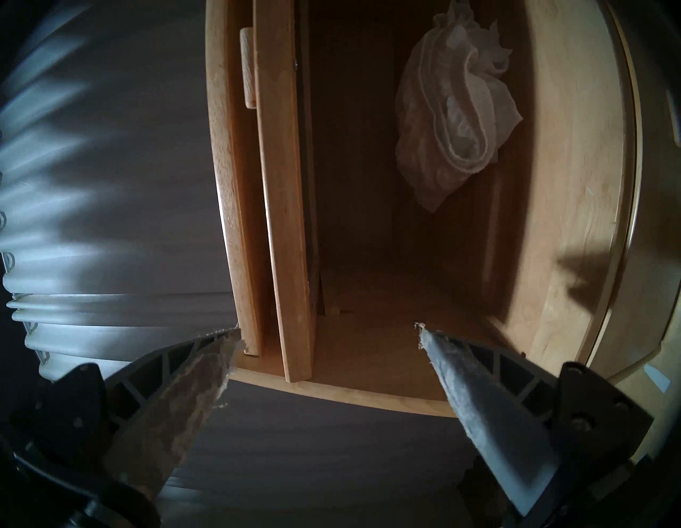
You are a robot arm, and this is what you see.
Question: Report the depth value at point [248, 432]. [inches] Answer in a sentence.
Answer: From the viewpoint of this photo, point [248, 432] is 46.0in away.

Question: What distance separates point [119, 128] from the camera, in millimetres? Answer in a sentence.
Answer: Along the camera's viewing axis, point [119, 128] is 784mm out.

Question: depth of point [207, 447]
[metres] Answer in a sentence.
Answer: Measured from the camera, point [207, 447] is 1.193m away.

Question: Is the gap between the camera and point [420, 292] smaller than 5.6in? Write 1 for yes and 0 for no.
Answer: 0

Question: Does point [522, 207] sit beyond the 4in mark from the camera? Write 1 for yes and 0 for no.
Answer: 1

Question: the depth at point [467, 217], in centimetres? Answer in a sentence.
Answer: The distance from the camera to point [467, 217] is 24.0cm.

